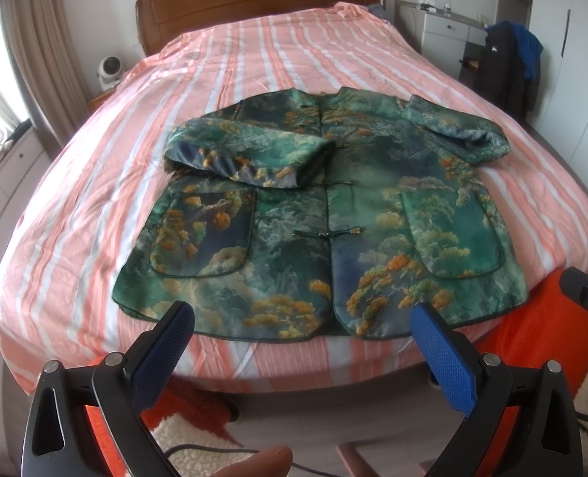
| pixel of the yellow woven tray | No yellow woven tray in view |
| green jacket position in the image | (324, 212) |
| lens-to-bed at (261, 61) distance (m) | 0.969 |
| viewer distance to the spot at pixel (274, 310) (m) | 0.284 |
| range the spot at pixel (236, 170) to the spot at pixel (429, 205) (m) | 0.312 |
